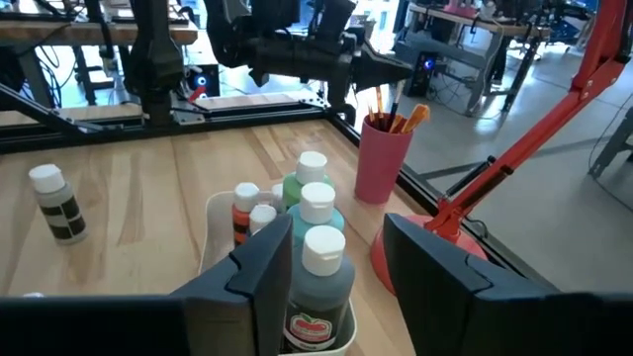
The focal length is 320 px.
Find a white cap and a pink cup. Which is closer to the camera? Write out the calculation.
White cap: at (323, 243), depth ≈ 20.8 cm
Pink cup: at (383, 148), depth ≈ 46.3 cm
Depths: 20.8 < 46.3
Answer: white cap
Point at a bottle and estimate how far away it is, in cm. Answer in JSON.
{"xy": [53, 189], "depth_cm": 35.0}
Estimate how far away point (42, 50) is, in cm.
133.5
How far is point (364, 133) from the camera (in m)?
0.475
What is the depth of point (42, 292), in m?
0.337
